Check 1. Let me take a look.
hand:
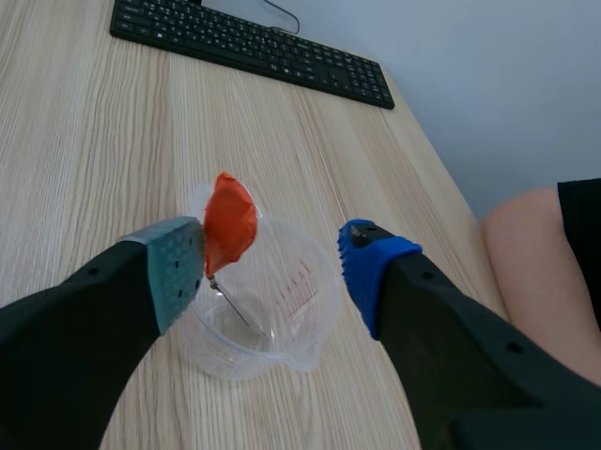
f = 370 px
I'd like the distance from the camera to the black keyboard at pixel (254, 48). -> Approx. 51.9 cm
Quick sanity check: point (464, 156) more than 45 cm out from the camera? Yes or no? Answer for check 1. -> Yes
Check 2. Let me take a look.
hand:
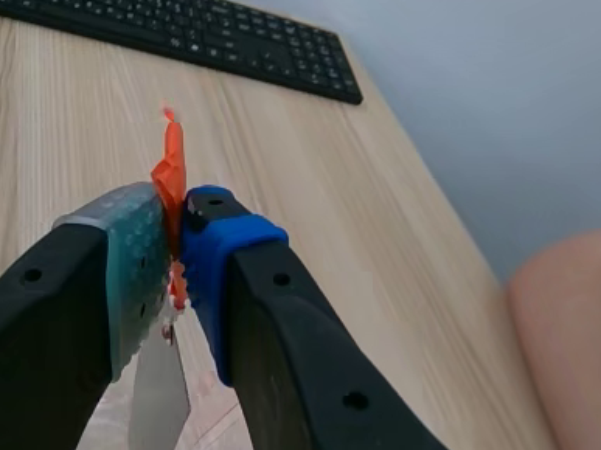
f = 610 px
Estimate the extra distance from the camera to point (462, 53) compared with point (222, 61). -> Approx. 15.7 cm
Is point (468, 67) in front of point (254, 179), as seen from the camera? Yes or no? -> No
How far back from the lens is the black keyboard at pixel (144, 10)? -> Approx. 54.4 cm
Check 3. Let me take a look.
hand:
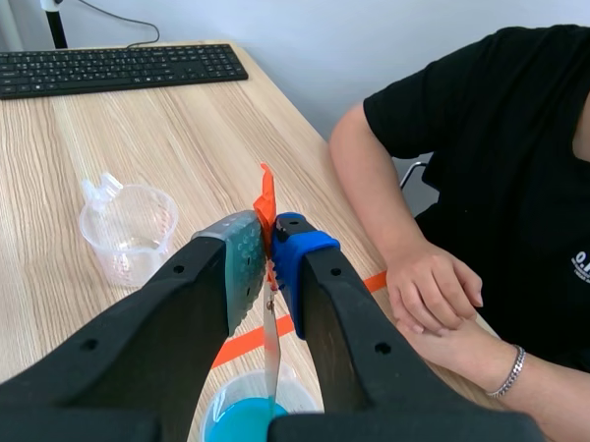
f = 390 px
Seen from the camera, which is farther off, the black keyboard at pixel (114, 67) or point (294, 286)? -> The black keyboard at pixel (114, 67)
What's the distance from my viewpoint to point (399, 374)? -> Approx. 6.0 cm
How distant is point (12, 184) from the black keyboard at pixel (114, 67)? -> Approx. 29.7 cm
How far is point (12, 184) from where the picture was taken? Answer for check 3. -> Approx. 50.1 cm
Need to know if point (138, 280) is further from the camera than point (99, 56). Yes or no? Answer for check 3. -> No
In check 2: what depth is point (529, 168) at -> Approx. 75.9 cm
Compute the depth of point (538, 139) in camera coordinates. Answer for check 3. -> Approx. 47.3 cm
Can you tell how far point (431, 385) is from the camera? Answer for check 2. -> Approx. 41.5 cm
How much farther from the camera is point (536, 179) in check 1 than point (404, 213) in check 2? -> 14.5 cm
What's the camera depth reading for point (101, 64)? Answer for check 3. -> Approx. 68.6 cm
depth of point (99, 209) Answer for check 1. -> Approx. 29.1 cm
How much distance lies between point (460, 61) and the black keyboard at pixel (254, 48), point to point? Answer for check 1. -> Approx. 36.3 cm
